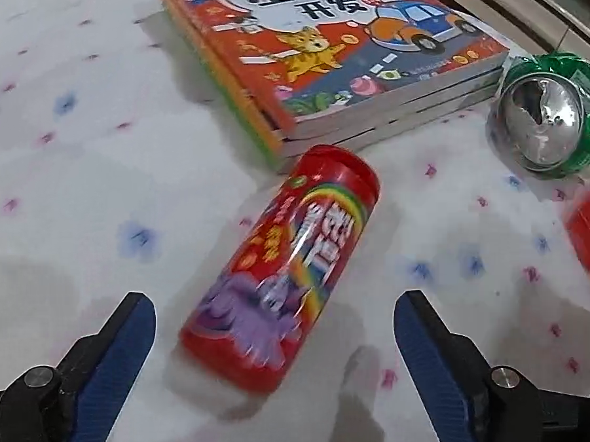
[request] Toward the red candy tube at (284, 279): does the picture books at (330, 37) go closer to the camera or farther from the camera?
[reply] closer
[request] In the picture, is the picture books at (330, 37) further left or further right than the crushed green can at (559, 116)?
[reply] left
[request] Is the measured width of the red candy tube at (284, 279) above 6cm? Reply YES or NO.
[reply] NO
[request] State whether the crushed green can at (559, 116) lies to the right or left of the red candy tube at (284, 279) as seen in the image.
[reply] right
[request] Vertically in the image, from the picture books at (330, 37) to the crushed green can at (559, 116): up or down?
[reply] down
